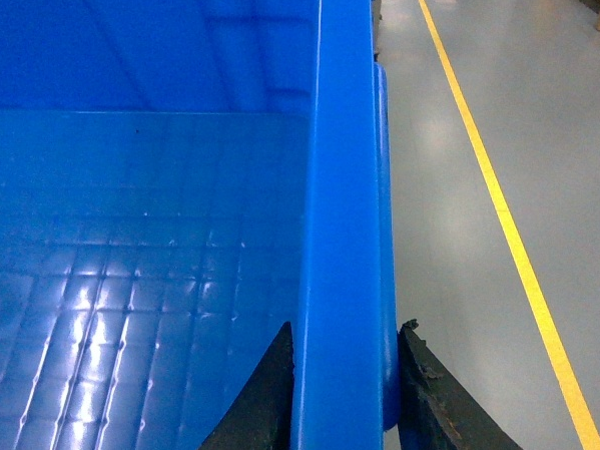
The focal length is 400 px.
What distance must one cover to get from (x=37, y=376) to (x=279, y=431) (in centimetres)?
21.8

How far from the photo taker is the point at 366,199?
0.083 m

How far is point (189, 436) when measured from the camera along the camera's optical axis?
20.6 cm

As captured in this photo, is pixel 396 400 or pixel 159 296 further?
pixel 159 296

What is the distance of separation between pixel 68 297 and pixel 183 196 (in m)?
0.093

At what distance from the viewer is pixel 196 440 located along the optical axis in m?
0.207

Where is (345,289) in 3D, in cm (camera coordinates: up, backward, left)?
(-1.3, -7.8, -0.9)

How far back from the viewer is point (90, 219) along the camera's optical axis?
0.869 ft

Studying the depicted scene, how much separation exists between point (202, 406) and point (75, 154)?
7.78 inches

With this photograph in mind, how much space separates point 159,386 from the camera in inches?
8.43

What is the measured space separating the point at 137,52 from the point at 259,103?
0.082m

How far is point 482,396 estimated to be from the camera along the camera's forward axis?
105.1 centimetres

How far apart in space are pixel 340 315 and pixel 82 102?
11.66 inches

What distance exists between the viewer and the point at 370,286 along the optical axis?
78mm

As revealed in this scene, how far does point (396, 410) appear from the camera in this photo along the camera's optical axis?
0.246 feet

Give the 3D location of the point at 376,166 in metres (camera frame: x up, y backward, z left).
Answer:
(0.012, -0.087, -0.016)

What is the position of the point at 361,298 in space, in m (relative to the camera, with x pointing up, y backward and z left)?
(-0.014, -0.077, -0.012)

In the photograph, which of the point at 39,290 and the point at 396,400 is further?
the point at 39,290

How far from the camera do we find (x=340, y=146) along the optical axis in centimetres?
8.9

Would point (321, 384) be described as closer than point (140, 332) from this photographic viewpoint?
Yes
